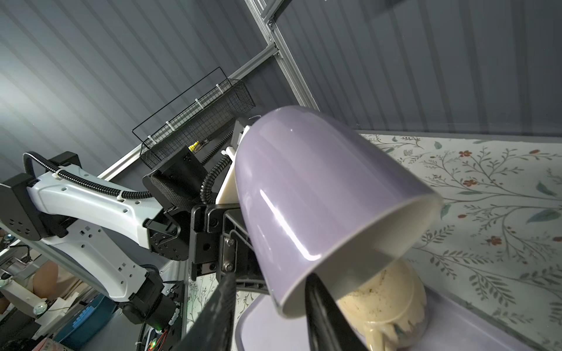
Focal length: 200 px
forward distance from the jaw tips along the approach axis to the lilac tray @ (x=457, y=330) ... 5.6 cm.
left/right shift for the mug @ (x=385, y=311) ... 12.1 cm to the right.
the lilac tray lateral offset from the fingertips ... 20.8 cm to the right.
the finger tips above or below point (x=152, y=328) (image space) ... Above.
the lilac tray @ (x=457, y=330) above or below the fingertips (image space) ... Below.
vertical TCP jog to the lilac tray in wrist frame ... 15.8 cm down.
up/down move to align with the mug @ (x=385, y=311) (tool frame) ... 12.6 cm down.
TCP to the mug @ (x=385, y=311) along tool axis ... 5.8 cm.
